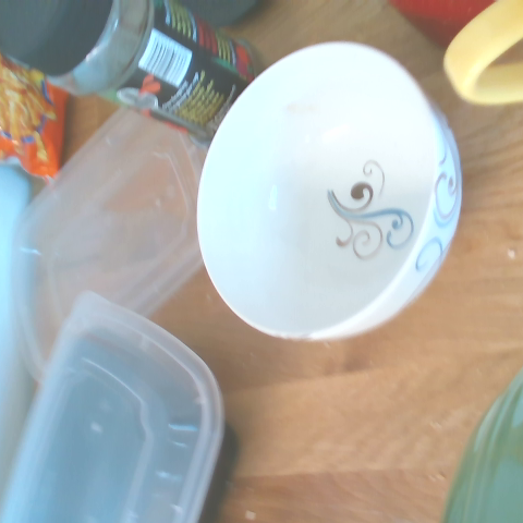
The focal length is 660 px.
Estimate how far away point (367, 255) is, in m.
0.35
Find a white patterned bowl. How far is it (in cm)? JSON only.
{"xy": [325, 191], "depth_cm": 36.7}
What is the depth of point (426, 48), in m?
0.35
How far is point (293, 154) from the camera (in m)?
0.36
